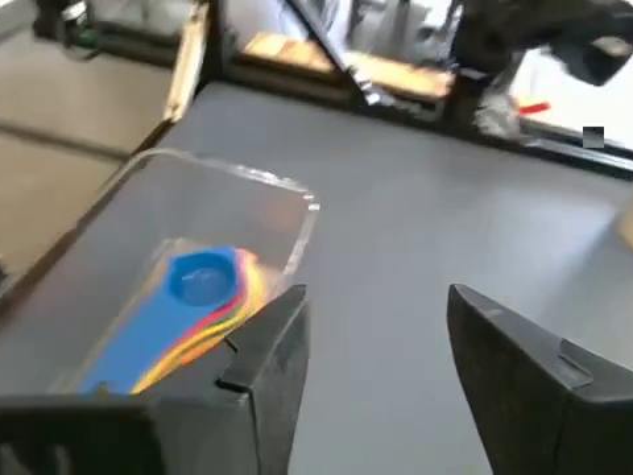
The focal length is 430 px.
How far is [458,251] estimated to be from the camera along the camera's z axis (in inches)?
18.13

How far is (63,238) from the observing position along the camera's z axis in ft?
1.465

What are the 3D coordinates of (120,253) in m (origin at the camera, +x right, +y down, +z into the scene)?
(-0.192, 0.016, 0.436)

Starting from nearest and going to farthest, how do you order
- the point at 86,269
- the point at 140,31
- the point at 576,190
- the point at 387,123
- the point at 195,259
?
the point at 195,259 < the point at 86,269 < the point at 576,190 < the point at 387,123 < the point at 140,31

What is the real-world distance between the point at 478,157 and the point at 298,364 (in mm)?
554

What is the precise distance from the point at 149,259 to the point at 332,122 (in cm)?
32.1

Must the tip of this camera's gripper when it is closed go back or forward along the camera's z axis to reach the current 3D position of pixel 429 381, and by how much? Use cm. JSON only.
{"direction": "forward", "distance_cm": 25.3}

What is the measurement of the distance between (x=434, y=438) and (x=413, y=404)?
0.030m

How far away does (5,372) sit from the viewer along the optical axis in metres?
0.352

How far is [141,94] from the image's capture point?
0.645 meters

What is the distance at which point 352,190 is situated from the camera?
51.6 cm

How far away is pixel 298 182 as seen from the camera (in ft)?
1.711

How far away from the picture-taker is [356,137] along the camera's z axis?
58.9cm

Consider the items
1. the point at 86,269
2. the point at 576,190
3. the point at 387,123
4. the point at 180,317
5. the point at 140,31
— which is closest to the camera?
the point at 180,317

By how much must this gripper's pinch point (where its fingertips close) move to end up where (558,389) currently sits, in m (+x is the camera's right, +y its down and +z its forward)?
(0.015, 0.003, -0.051)

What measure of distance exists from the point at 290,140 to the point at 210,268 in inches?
10.37

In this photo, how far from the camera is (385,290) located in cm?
42.2

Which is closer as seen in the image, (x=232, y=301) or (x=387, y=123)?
(x=232, y=301)

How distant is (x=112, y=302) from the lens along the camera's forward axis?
15.69 inches

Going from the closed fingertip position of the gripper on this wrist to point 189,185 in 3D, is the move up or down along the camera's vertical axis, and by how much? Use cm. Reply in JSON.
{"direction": "up", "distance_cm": 7.9}

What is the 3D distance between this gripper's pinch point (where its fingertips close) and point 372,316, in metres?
0.301

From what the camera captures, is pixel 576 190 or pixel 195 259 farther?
pixel 576 190

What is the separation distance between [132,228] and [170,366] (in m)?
0.201

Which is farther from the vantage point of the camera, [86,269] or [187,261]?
[86,269]

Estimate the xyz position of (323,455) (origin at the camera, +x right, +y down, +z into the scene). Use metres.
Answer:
(0.006, 0.164, 0.320)

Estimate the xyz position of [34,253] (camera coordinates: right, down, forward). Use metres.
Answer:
(-0.271, 0.016, 0.433)

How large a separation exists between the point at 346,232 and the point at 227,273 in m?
0.154
